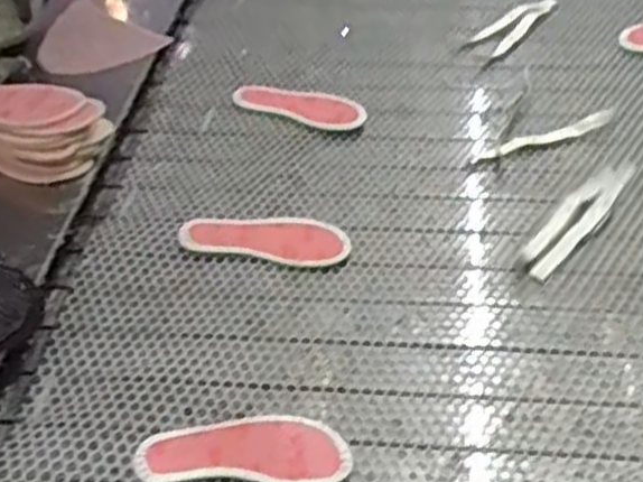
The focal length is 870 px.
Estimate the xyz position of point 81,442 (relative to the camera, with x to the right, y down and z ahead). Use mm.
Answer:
(-251, 210, 926)

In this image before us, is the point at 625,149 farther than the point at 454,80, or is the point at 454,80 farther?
the point at 454,80

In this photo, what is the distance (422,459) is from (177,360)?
0.30 metres

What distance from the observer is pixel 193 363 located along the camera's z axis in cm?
100.6

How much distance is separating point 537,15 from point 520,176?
408 mm

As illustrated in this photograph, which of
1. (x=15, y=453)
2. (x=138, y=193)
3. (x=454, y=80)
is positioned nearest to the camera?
(x=15, y=453)

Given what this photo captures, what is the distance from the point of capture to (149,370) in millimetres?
1007

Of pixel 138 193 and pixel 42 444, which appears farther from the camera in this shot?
pixel 138 193

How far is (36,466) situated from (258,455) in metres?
0.23

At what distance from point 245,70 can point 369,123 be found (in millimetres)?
235

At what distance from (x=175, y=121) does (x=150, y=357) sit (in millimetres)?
425

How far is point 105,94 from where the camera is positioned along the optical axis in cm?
122.3

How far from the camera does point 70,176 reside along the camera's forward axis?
118.9 centimetres

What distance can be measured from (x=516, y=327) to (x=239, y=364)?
32.1 cm

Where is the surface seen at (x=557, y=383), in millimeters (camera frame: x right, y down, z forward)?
(257, 156, 947)

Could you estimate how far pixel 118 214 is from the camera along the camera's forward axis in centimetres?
116.8

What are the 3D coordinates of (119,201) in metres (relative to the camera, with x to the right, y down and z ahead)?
(-0.271, -0.053, 1.180)

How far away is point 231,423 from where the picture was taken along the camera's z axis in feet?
3.09

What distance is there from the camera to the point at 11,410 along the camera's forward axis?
974mm

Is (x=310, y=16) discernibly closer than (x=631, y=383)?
No

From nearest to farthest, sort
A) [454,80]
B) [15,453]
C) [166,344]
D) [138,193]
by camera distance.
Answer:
[15,453]
[166,344]
[138,193]
[454,80]

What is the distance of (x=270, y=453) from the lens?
91.0 cm

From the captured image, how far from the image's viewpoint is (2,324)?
1.02 meters
